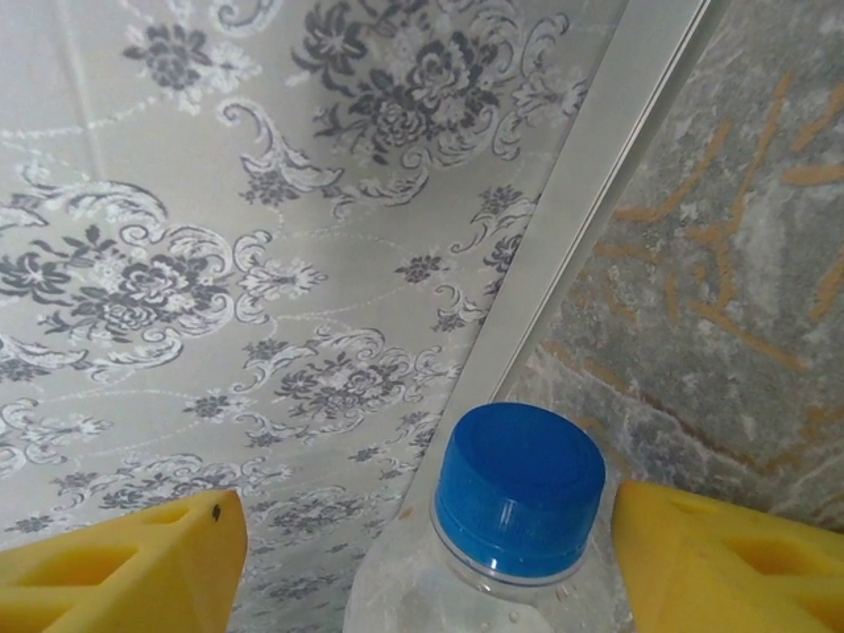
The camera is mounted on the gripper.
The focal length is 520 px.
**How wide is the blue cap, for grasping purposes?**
Just about 2.8 cm.

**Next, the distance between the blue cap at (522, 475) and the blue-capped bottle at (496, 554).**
Around 1.4 cm, point to point.

